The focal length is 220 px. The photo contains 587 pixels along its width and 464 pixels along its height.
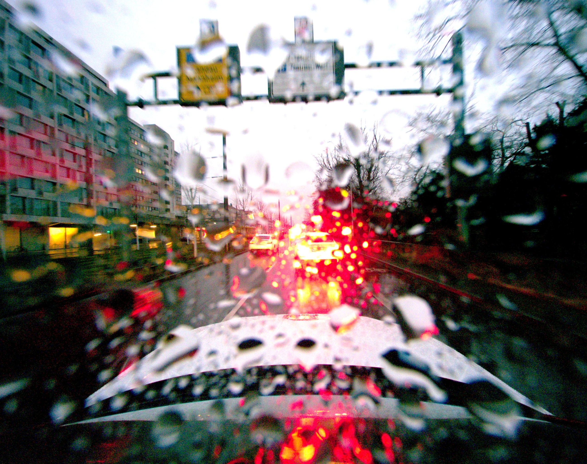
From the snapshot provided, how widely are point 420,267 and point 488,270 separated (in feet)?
10.0

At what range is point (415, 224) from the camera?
551 inches

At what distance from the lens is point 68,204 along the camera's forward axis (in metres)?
35.7

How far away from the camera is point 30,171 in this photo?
30.7m

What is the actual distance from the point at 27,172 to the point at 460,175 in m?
48.9

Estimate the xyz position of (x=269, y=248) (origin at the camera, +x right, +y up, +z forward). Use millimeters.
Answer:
(-1885, -1205, 14943)

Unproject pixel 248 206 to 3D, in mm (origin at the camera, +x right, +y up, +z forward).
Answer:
(-5024, 2498, 22580)

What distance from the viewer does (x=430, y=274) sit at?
22.3 ft

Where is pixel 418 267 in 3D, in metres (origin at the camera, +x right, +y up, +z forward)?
(4.72, -1.43, 8.57)

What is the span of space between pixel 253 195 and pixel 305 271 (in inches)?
626

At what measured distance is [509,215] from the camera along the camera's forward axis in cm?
1142

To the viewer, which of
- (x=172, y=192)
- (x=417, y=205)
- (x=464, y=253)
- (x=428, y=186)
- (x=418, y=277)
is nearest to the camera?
(x=464, y=253)

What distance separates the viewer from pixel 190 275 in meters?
8.04

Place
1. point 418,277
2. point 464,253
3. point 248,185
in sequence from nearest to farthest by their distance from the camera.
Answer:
1. point 464,253
2. point 418,277
3. point 248,185

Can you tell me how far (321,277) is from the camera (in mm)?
8137

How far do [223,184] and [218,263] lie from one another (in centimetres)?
817

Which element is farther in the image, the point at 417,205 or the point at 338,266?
the point at 417,205

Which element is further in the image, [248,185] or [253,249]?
[248,185]

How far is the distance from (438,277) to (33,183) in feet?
161

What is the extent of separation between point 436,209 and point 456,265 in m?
7.99

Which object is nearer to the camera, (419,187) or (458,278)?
(458,278)

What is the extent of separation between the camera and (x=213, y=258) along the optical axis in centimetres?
1206

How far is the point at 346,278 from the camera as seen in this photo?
801cm
